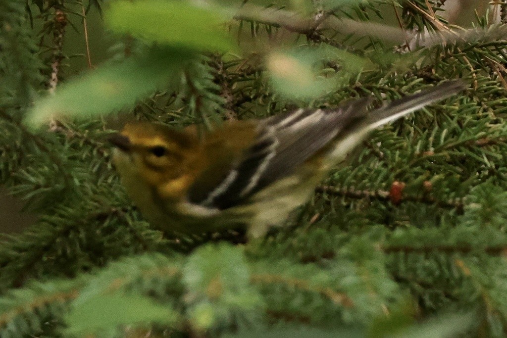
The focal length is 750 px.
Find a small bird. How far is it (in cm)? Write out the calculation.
Position in the image: (246, 164)
Opposite edges: (127, 192), (462, 88)
Apparent size = sqrt((462 - 127)**2 + (192 - 88)**2) = 351 px
Physical size ~ 11.4 cm
Depth = focal length * physical size / apparent size = 750 * 11.4 / 351 = 24.4 cm
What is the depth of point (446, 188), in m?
0.206
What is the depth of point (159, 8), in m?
0.123
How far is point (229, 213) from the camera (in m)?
0.235
